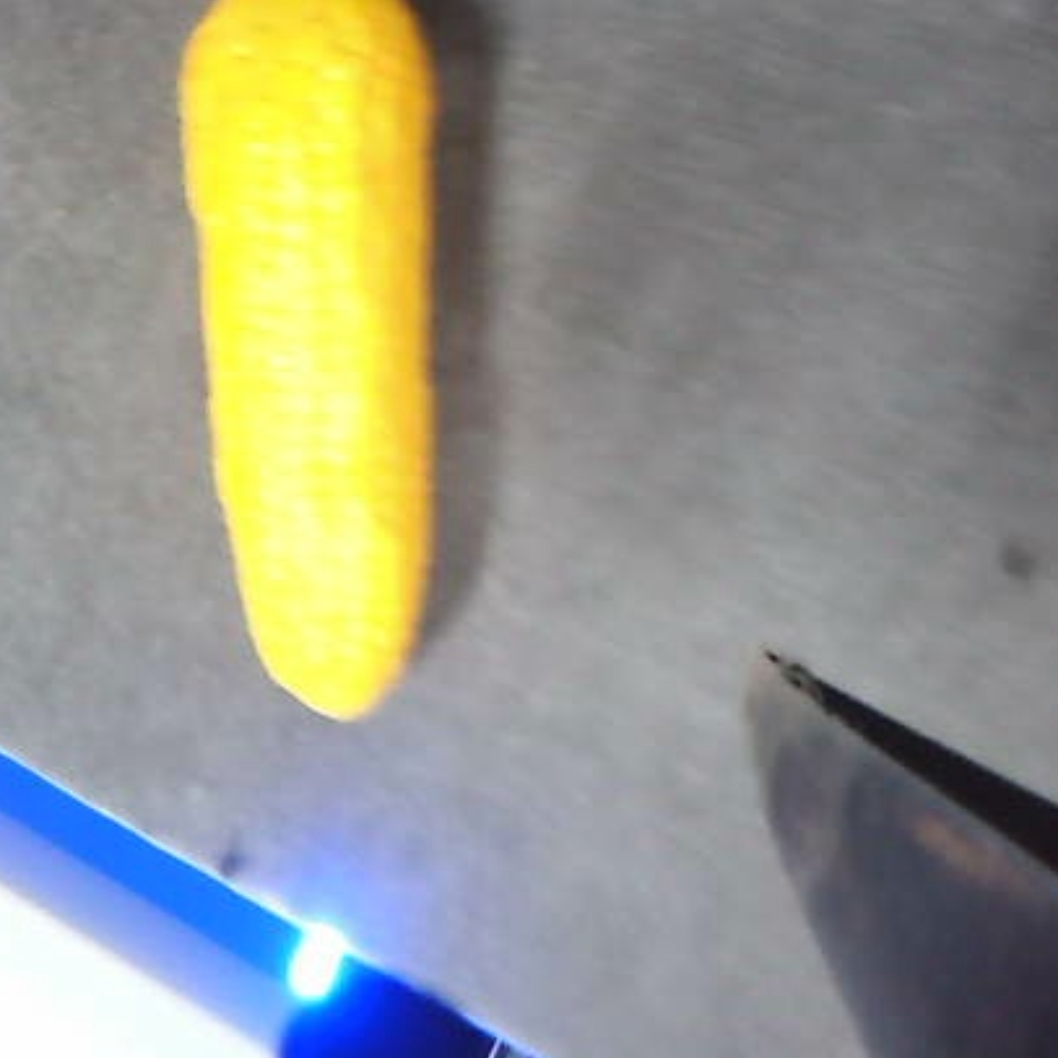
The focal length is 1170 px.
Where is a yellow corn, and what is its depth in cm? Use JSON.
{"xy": [305, 71], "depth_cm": 19.5}
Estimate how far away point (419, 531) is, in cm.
21.7
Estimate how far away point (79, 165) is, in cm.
24.7
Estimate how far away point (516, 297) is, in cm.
22.9
